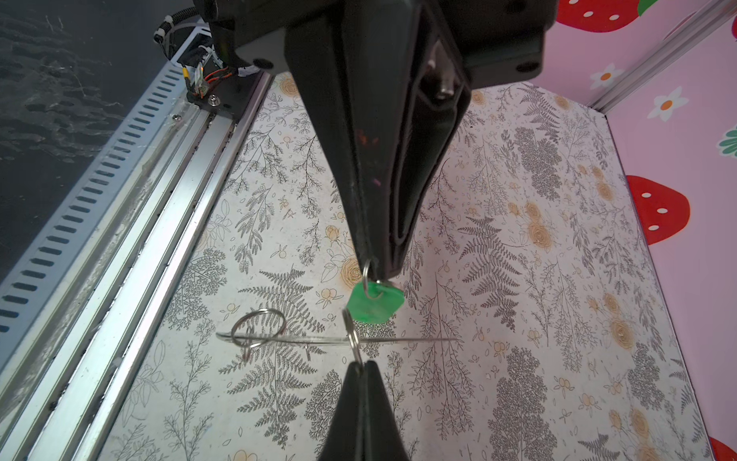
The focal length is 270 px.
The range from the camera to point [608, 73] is 63cm.
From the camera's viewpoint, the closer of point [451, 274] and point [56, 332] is point [56, 332].
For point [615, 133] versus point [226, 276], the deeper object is point [615, 133].
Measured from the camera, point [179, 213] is 30cm away.
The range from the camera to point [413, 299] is 34cm.
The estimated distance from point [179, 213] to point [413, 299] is 29cm.
